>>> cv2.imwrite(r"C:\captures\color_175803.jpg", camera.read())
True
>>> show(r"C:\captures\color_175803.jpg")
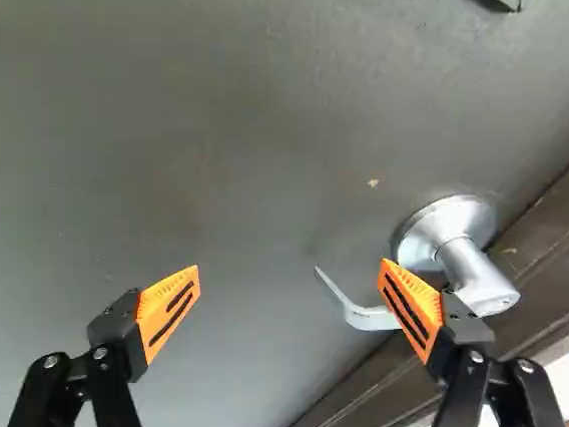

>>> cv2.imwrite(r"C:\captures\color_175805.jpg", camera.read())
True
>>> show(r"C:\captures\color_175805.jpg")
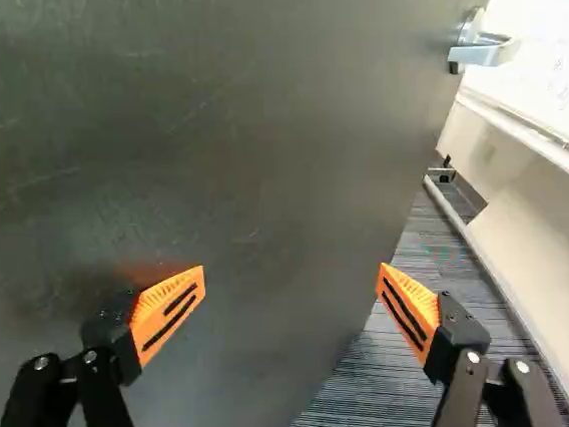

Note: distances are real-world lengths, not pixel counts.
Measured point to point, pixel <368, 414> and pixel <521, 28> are 1603 millimetres apart.
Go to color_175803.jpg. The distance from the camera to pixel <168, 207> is 170 millimetres.
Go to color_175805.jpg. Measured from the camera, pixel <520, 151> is 1242 millimetres away.
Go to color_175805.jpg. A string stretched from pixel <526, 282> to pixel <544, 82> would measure 793 millimetres.
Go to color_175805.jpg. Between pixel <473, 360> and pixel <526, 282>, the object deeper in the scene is pixel <526, 282>.
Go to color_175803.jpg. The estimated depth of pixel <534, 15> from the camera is 128 millimetres.
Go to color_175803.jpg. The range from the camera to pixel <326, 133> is 154 millimetres.
